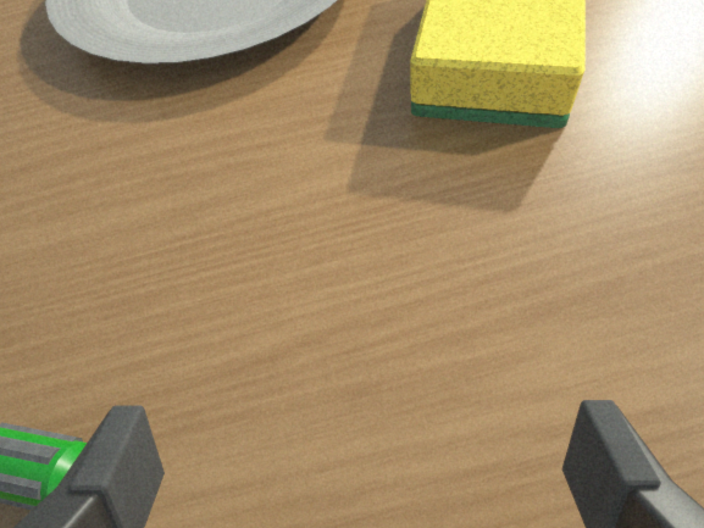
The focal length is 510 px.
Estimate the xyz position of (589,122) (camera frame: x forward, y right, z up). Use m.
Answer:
(0.206, 0.095, 0.057)

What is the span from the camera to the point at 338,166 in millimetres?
207

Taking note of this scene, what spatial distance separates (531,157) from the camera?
0.654 ft

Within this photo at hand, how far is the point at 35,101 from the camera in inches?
9.83

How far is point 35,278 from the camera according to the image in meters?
0.193

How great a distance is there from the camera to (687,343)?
155mm

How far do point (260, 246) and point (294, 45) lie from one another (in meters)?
0.119

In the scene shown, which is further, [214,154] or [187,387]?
[214,154]

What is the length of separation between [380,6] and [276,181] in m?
0.122

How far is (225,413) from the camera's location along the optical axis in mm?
158

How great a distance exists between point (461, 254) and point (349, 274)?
40 millimetres

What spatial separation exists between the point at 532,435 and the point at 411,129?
0.128 m

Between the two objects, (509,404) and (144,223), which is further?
(144,223)

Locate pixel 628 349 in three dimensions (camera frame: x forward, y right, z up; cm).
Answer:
(15.6, 8.4, -2.6)

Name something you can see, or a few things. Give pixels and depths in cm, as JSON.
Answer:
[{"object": "plate", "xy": [186, 7], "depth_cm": 27.3}, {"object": "sponge", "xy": [500, 45], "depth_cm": 19.3}]

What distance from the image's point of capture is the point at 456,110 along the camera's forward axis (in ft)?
0.687

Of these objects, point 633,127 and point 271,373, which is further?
point 633,127

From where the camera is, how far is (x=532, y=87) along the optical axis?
191 mm
